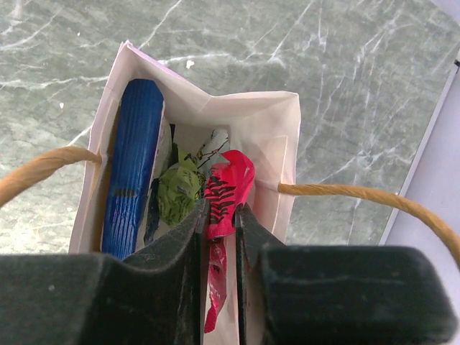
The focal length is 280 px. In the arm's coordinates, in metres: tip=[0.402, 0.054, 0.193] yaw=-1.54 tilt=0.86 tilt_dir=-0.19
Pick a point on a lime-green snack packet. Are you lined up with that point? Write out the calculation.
Lime-green snack packet: at (181, 182)
Spot straight below the gripper: (229, 202)
Gap right in the picture ≈ -0.018 m
Gap up in the picture ≈ 0.001 m
Picture right, in the arm's axes = (cos(yaw), sin(yaw)) = (cos(-1.54), sin(-1.54)) = (0.031, -1.000)
Picture up, in the arm's axes = (-sin(yaw), cos(yaw)) = (1.000, 0.031)
Move = gap right × picture right + gap up × picture up = -0.018 × (0.031, -1.000) + 0.001 × (1.000, 0.031) = (0.000, 0.018) m
New position = tip + move = (0.402, 0.054) + (0.000, 0.018) = (0.402, 0.072) m
Distance to move = √(0.000² + 0.018²) = 0.018 m
Lined up (within 0.02 m)? 0.018 < 0.02, so yes
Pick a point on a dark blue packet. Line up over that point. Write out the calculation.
Dark blue packet: at (141, 109)
Spot straight below the gripper: (229, 202)
Gap right in the picture ≈ -0.045 m
Gap up in the picture ≈ 0.047 m
Picture right, in the arm's axes = (cos(yaw), sin(yaw)) = (cos(-1.54), sin(-1.54)) = (0.031, -1.000)
Picture up, in the arm's axes = (-sin(yaw), cos(yaw)) = (1.000, 0.031)
Move = gap right × picture right + gap up × picture up = -0.045 × (0.031, -1.000) + 0.047 × (1.000, 0.031) = (0.046, 0.046) m
New position = tip + move = (0.402, 0.054) + (0.046, 0.046) = (0.448, 0.100) m
Distance to move = √(0.046² + 0.046²) = 0.065 m
Lined up before the move (within 0.02 m)? 0.065 ≥ 0.02, so no
